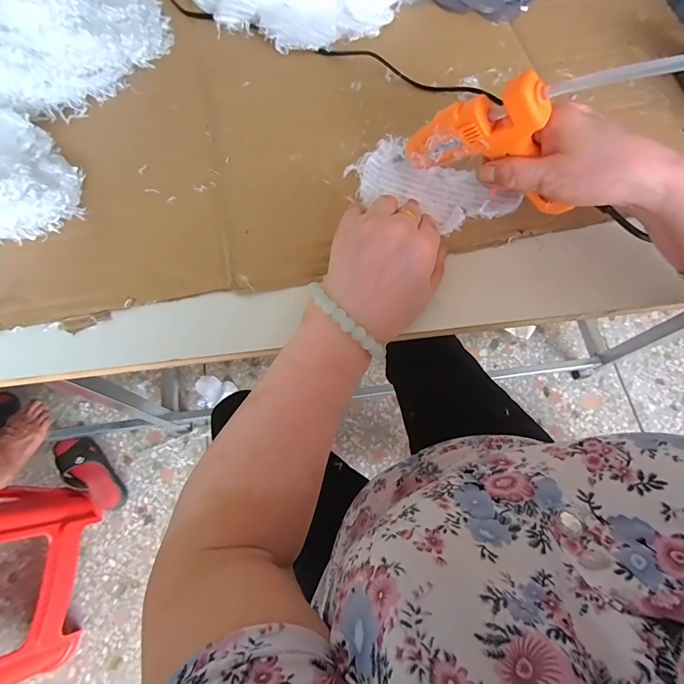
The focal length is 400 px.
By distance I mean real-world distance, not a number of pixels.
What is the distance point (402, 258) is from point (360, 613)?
205 mm

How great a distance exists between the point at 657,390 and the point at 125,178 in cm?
138.3

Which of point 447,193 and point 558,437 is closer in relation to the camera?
point 447,193

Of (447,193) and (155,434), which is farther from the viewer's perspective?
(155,434)

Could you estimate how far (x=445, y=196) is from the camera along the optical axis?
0.361 m

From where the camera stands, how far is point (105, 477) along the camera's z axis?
3.365 ft

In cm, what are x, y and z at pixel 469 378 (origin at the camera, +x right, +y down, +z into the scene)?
(17.3, 4.9, 53.5)

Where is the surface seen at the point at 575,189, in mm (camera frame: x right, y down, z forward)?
(164, -107, 278)

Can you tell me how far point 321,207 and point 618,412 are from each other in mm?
1146

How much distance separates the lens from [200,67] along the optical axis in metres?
0.418

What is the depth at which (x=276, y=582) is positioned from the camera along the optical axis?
20.6cm

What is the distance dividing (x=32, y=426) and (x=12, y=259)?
2.638ft

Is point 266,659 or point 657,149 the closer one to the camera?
point 266,659

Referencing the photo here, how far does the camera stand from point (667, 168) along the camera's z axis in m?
0.258

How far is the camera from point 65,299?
1.069 feet

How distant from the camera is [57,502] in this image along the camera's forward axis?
36.71 inches

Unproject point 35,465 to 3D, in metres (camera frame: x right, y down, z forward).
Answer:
(-0.853, 0.344, 1.102)

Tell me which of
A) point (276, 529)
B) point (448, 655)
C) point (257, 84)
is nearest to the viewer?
point (448, 655)

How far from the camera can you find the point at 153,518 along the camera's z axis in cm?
102.1

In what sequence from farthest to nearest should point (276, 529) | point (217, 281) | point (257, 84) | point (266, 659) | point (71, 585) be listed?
point (71, 585) > point (257, 84) > point (217, 281) > point (276, 529) > point (266, 659)

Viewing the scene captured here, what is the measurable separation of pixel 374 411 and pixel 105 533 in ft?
2.520

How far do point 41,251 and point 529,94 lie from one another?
15.77 inches

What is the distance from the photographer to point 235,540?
0.734 ft
